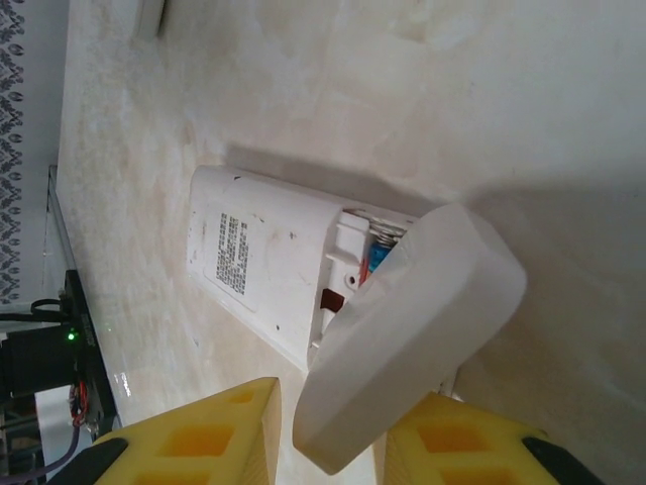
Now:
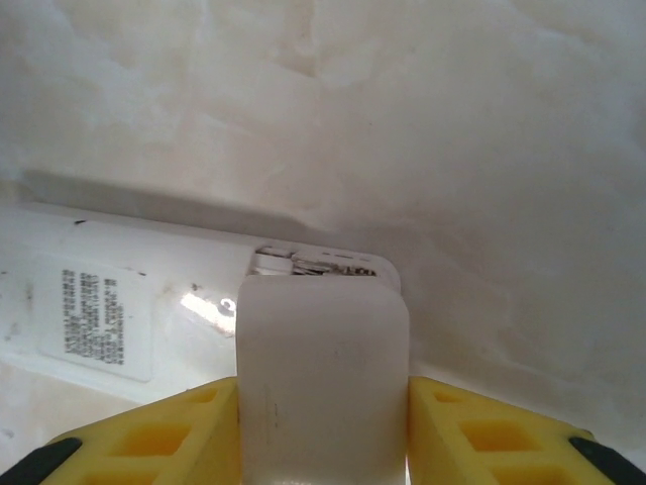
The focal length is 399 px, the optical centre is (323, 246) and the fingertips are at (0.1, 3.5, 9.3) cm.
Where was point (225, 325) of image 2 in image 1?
[307, 273]
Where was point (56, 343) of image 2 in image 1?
[212, 269]
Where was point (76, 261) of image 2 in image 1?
[229, 207]
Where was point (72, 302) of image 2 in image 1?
[223, 239]
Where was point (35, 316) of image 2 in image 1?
[205, 247]
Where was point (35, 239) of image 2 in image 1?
[211, 189]
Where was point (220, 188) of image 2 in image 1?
[338, 156]
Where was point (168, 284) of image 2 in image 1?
[275, 231]
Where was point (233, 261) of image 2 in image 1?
[323, 216]
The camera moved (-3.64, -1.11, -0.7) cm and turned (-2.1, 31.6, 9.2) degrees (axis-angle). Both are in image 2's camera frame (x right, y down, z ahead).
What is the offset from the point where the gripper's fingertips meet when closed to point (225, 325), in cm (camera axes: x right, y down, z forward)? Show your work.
Match in image 1: (307, 273)
Lens distortion: small
Without the rotation = (307, 273) rotated by (2.1, -31.6, -9.2) degrees = (61, 285)
Parallax in x = 61 − 225 = -164 px
Pixels from centre = 61 − 323 = -262 px
Depth = (focal length × move right − pixels from centre × move ahead) ÷ parallax = (399 × (-3.64) − (-262) × (-0.7)) ÷ (-164) = (-1452.36 − 183.4) ÷ (-164) = -1635.76 ÷ (-164) = 10.0 cm
Right of the camera = (x − centre x) × depth ÷ focal length = (225 − 323) × 10.0 ÷ 399 = -2.5 cm
Down from the camera = (y − centre y) × depth ÷ focal length = (325 − 246) × 10.0 ÷ 399 = 2.0 cm
Offset = (right, down, depth) − fingertips = (-2.5, 2.0, 10.0) − (0.1, 3.5, 9.3) = (-2.6, -1.5, 0.7) cm
Between the fingers? maybe
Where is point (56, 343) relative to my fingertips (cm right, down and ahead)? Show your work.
Match in image 1: (212, 269)
Lens distortion: small
Without the rotation = (212, 269) rotated by (2.1, -31.6, -9.2) degrees = (-97, 308)
Parallax in x = -97 − 56 = -153 px
Pixels from centre = -97 − 323 = -420 px
Depth = (focal length × move right − pixels from centre × move ahead) ÷ parallax = (399 × (-3.64) − (-420) × (-0.7)) ÷ (-153) = (-1452.36 − 294) ÷ (-153) = -1746.36 ÷ (-153) = 11.4 cm
Right of the camera ≈ -7.8 cm
Down from the camera ≈ 2.8 cm
Offset = (right, down, depth) − fingertips = (-7.8, 2.8, 11.4) − (0.1, 3.5, 9.3) = (-7.9, -0.7, 2.1) cm
Between the fingers? no
